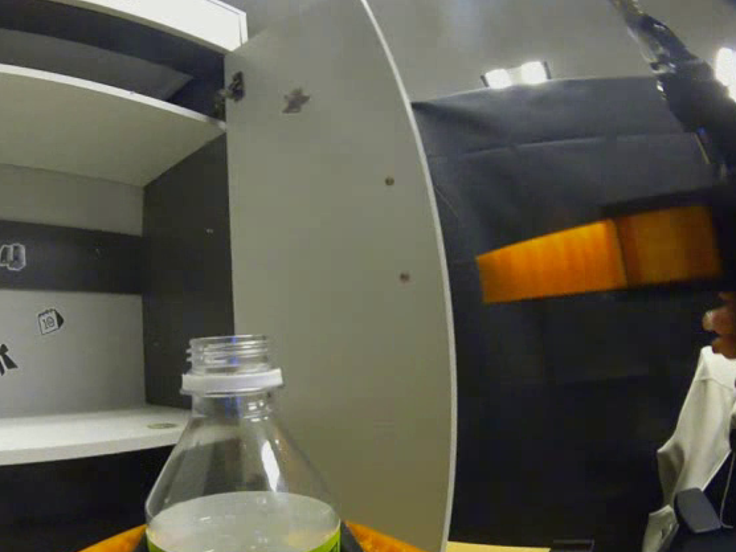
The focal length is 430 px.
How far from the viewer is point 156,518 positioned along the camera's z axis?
0.093 m

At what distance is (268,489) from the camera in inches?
3.93

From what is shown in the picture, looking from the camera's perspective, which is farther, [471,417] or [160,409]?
[471,417]

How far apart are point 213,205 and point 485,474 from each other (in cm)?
104.2

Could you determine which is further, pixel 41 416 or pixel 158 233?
pixel 158 233

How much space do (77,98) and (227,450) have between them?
526 mm

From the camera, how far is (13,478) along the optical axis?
36.8 cm

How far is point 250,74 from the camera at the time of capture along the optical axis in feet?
1.693

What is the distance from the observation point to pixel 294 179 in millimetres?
446

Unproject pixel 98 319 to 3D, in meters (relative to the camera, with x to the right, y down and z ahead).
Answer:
(-0.420, 0.071, 0.564)

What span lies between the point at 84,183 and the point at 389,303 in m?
0.570

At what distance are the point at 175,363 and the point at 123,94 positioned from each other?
440 mm

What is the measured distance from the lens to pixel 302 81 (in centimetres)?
45.7

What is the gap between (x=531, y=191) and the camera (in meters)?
1.171

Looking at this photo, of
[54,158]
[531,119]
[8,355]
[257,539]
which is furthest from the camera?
[531,119]

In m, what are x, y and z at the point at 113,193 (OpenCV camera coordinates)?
(-0.428, -0.178, 0.628)

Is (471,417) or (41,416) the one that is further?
(471,417)

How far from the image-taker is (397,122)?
0.379 m

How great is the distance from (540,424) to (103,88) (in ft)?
4.038

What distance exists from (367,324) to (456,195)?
100.1cm

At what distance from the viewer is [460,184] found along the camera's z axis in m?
1.278

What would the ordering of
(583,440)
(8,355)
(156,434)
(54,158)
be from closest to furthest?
(156,434)
(8,355)
(54,158)
(583,440)

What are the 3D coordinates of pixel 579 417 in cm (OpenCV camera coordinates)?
(60.6, 39.5, 100.2)
